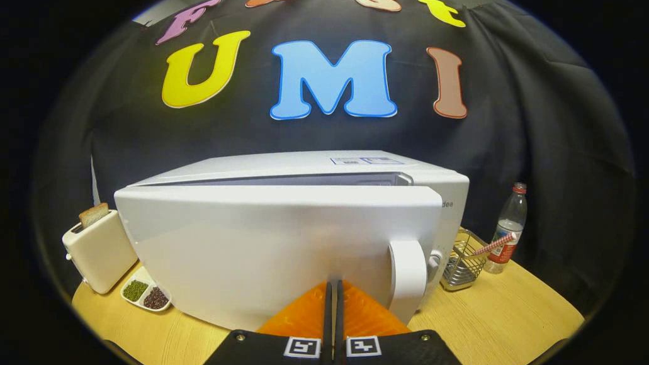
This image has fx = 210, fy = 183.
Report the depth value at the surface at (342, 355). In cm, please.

5.3 cm

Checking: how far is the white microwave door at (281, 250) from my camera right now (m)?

0.130 m

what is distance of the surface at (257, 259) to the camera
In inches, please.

5.2 in

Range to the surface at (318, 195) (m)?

0.124 m

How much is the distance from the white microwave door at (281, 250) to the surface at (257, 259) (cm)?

2.2 cm

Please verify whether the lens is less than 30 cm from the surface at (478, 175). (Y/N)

N

